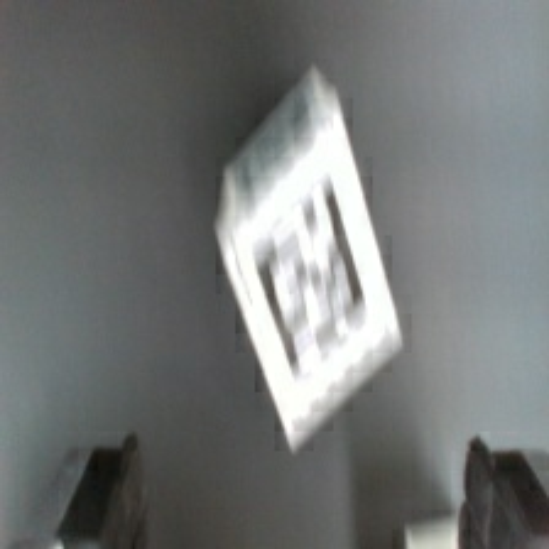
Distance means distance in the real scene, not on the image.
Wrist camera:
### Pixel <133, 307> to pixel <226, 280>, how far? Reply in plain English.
I'd say 2.9 centimetres.

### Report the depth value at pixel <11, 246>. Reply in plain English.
About 11.2 centimetres.

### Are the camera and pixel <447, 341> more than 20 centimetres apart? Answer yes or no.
no

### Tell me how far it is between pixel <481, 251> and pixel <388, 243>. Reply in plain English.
My estimate is 3.0 centimetres.

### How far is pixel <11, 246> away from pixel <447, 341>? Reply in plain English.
It comes to 13.5 centimetres.

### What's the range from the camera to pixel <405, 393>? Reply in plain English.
The camera is 13.1 centimetres from pixel <405, 393>.

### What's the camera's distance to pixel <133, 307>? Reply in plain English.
11.8 centimetres.

